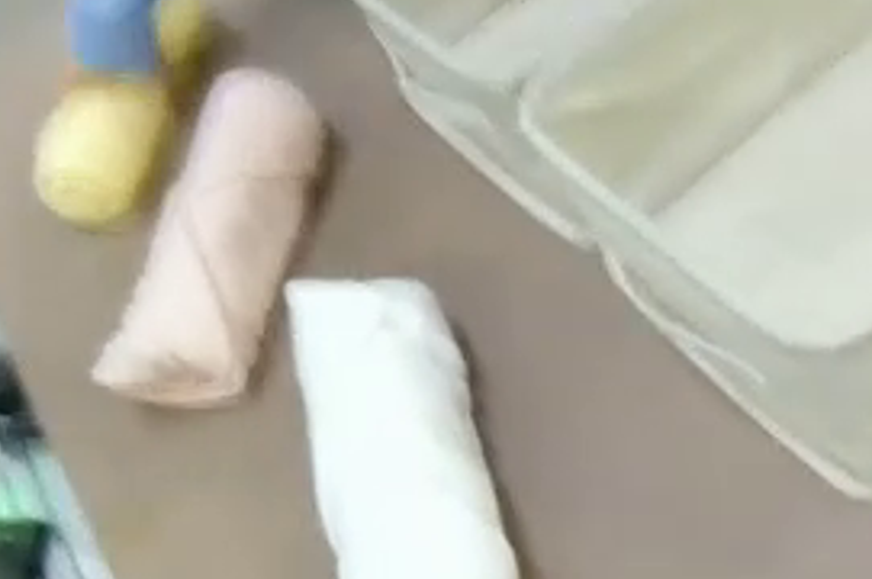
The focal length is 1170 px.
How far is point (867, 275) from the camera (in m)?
0.569
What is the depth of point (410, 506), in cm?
54.5
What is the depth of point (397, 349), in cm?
59.7
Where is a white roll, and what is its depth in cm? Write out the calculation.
Position in the image: (400, 474)
Opposite edges: (317, 488), (480, 449)
Size in pixels = sqrt((480 - 317)**2 + (488 - 449)**2) = 168 px
True size ~ 8.3 cm
Distance from the camera = focal length * true size / size in pixels = 1170 * 8.3 / 168 = 57.8 cm
